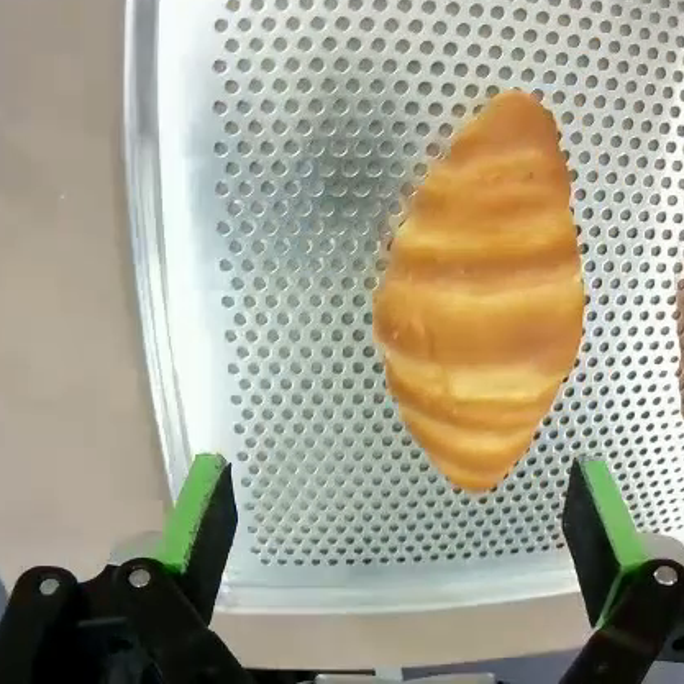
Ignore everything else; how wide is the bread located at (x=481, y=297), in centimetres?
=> 6.4 centimetres
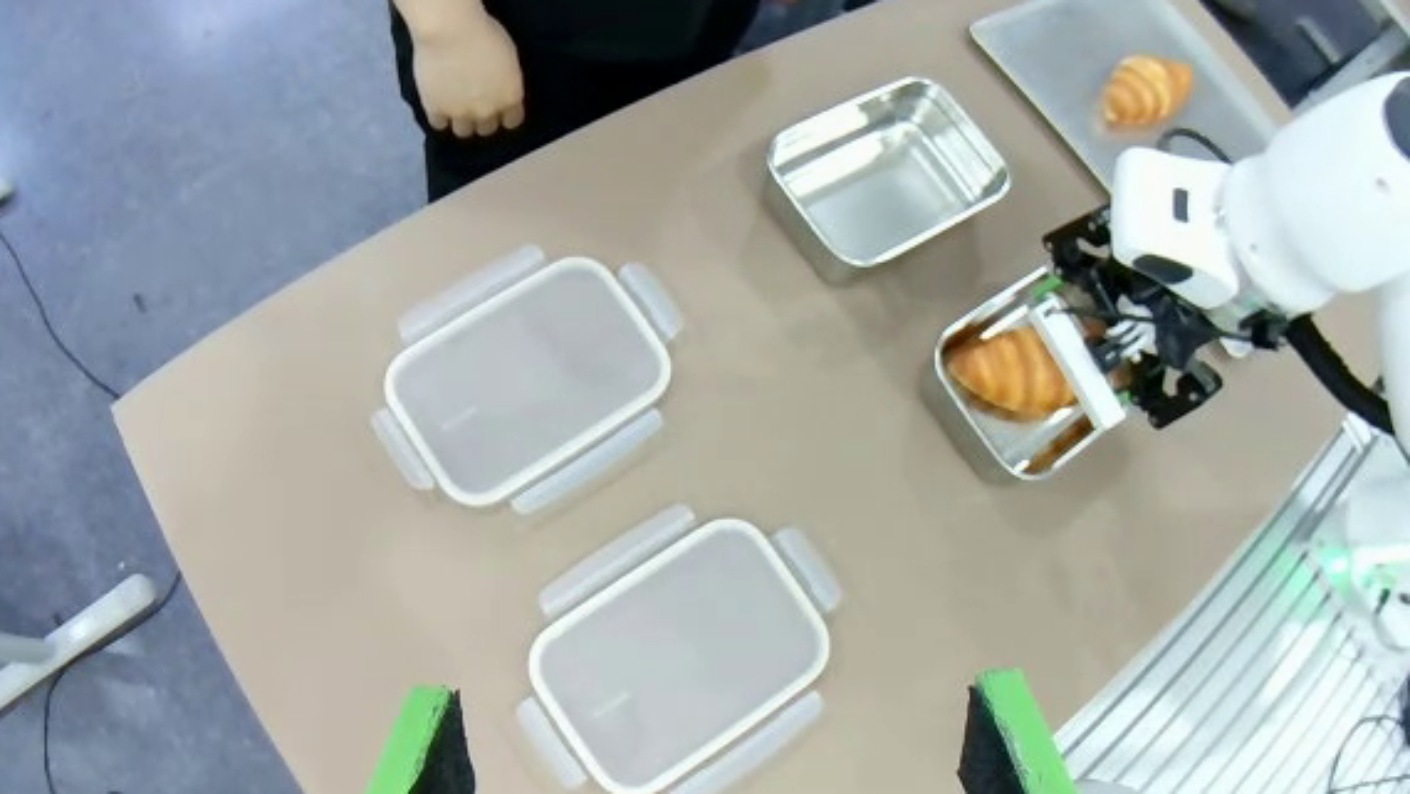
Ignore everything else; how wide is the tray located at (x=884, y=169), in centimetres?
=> 13.0 centimetres
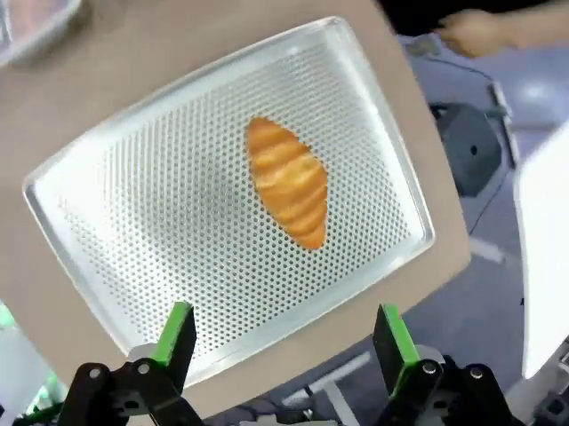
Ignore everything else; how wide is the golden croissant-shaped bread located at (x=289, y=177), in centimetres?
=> 6.7 centimetres
